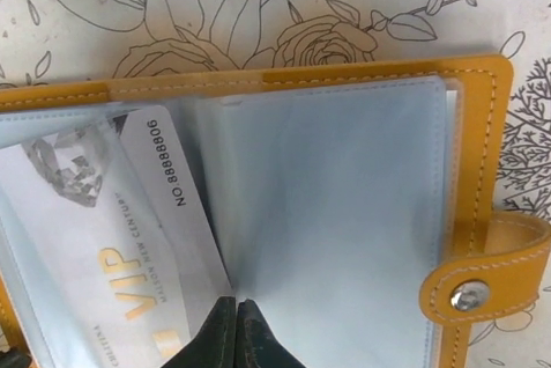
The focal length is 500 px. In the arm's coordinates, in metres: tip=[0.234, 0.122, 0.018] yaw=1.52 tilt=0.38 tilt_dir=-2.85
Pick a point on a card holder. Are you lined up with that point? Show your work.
Card holder: at (324, 221)
Spot straight below the gripper: (244, 282)
Error right in the picture ≈ 0.024 m
Error up in the picture ≈ 0.028 m
Picture right, in the arm's axes = (cos(yaw), sin(yaw)) = (cos(1.52), sin(1.52)) = (0.051, 0.999)
Picture up, in the arm's axes = (-sin(yaw), cos(yaw)) = (-0.999, 0.051)
Move = error right × picture right + error up × picture up = 0.024 × (0.051, 0.999) + 0.028 × (-0.999, 0.051) = (-0.027, 0.025) m
Goal = tip + move = (0.234, 0.122) + (-0.027, 0.025) = (0.207, 0.147) m
Distance to move = √((-0.027)² + 0.025²) = 0.037 m
Lined up (within 0.02 m)? 0.037 ≥ 0.02, so no
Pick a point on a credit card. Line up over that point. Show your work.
Credit card: at (92, 238)
Spot straight below the gripper: (244, 282)
Error right in the picture ≈ -0.043 m
Error up in the picture ≈ 0.020 m
Picture right, in the arm's axes = (cos(yaw), sin(yaw)) = (cos(1.52), sin(1.52)) = (0.051, 0.999)
Picture up, in the arm's axes = (-sin(yaw), cos(yaw)) = (-0.999, 0.051)
Move = error right × picture right + error up × picture up = -0.043 × (0.051, 0.999) + 0.020 × (-0.999, 0.051) = (-0.022, -0.042) m
Goal = tip + move = (0.234, 0.122) + (-0.022, -0.042) = (0.212, 0.080) m
Distance to move = √((-0.022)² + (-0.042)²) = 0.047 m
Lined up before moving (within 0.02 m)? 0.047 ≥ 0.02, so no
